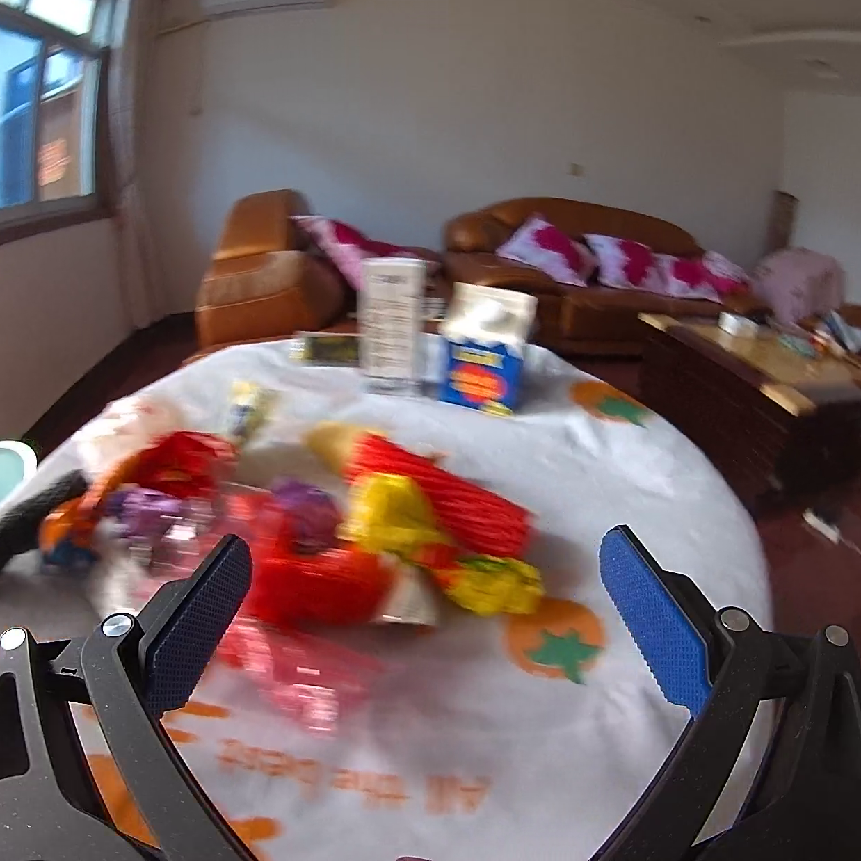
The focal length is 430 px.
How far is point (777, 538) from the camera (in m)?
1.020
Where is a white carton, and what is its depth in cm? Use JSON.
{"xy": [389, 326], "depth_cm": 39.9}
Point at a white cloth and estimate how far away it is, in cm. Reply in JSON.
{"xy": [497, 743], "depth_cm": 13.6}
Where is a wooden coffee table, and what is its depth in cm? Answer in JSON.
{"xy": [768, 368], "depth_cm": 109.6}
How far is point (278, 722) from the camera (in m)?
0.140
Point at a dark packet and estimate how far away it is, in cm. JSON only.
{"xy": [327, 350], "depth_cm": 47.9}
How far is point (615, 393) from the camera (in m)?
0.419
